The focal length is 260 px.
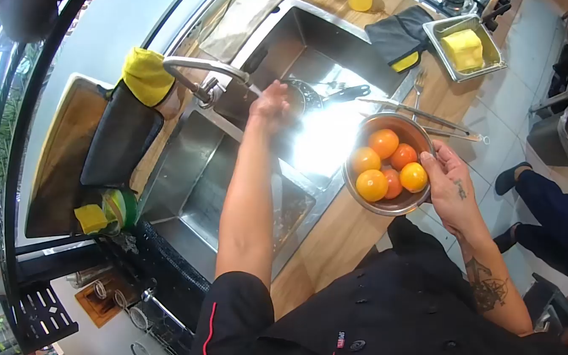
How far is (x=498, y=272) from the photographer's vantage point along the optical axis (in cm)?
26.5

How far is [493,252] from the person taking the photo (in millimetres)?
270

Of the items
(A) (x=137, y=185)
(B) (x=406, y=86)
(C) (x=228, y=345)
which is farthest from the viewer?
(A) (x=137, y=185)

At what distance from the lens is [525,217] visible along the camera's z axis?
1113mm

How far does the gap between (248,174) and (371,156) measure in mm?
216

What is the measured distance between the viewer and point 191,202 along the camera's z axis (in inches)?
34.63

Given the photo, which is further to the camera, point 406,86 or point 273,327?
point 406,86

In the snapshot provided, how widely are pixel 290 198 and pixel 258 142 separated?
313 mm

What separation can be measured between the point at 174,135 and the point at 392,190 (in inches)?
22.45

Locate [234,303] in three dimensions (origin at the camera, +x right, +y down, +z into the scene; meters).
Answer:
(-0.063, 0.151, 0.286)

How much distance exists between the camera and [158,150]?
0.69 metres

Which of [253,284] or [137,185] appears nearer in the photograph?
[253,284]

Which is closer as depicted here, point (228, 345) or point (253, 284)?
point (228, 345)

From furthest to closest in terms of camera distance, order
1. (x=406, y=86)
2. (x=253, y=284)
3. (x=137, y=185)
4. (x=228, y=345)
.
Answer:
(x=137, y=185) > (x=406, y=86) > (x=253, y=284) > (x=228, y=345)

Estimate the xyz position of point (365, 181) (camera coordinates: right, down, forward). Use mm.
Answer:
(115, 5, 359)

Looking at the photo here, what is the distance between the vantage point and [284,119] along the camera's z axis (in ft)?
2.46

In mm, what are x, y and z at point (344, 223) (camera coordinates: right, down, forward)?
(132, 101, 559)

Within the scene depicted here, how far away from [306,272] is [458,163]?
0.41 m

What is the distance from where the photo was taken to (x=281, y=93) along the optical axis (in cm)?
59.4

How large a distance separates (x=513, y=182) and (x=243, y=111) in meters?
1.63

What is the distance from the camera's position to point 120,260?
0.66 meters

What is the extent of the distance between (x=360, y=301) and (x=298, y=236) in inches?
11.53

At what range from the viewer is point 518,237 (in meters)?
1.07
